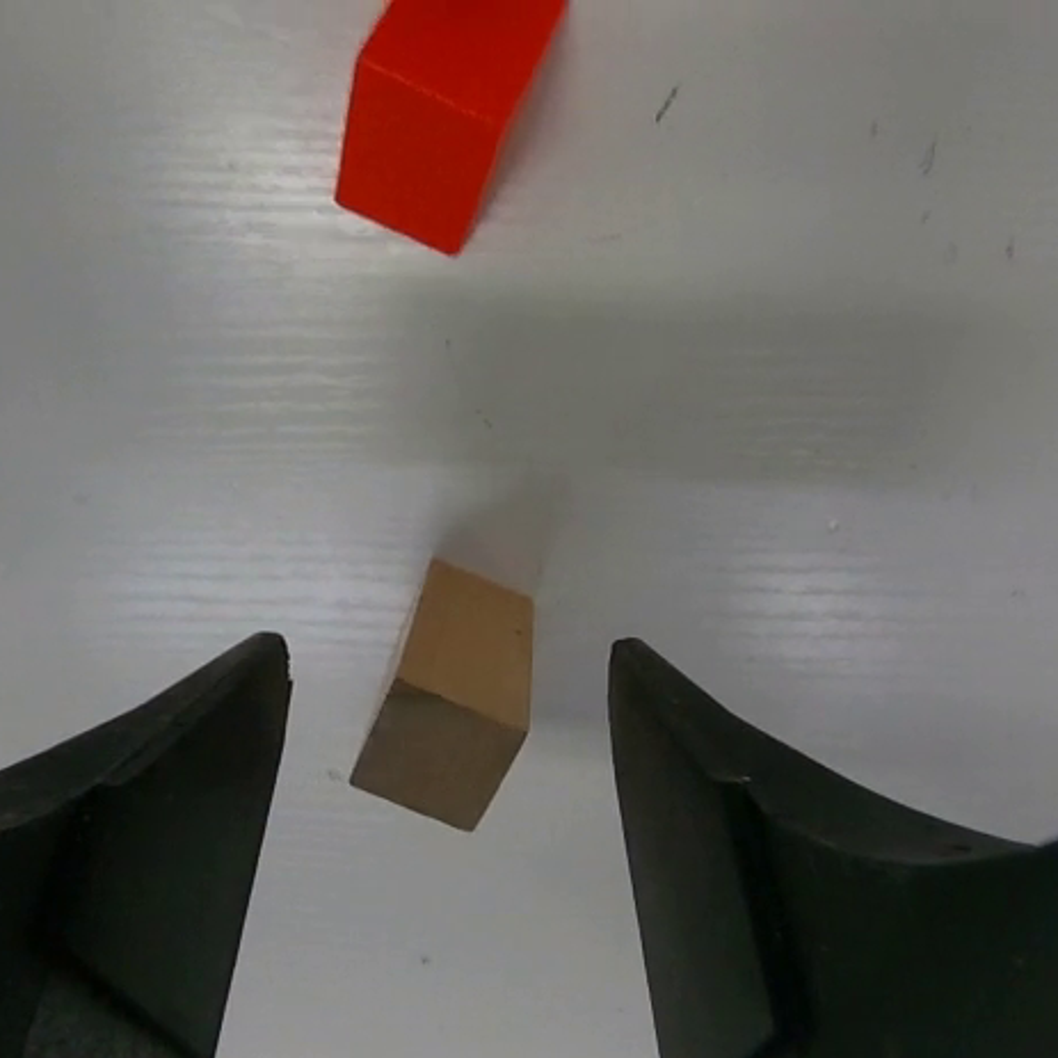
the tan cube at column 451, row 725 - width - 24 mm
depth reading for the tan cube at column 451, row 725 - 149 mm
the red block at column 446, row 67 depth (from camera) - 137 mm
